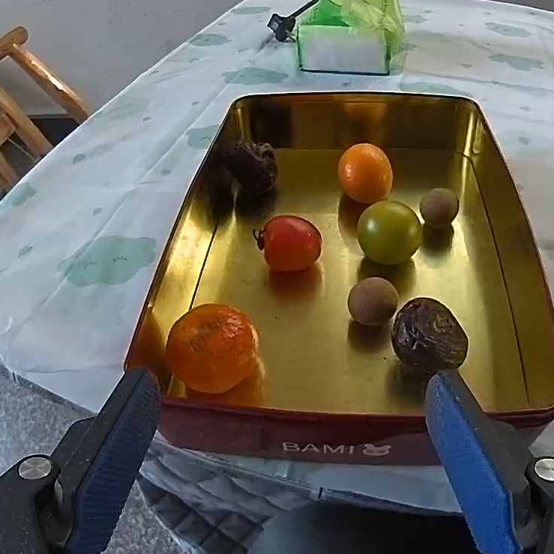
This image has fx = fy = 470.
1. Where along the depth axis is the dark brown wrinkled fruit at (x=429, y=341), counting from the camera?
The camera is 19.4 centimeters from the dark brown wrinkled fruit at (x=429, y=341).
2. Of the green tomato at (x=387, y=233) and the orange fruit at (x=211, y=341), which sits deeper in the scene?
Farther: the green tomato
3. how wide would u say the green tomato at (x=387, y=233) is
3.5 centimeters
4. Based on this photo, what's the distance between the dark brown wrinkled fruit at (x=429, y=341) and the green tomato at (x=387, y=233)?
Looks like 7.1 centimeters.
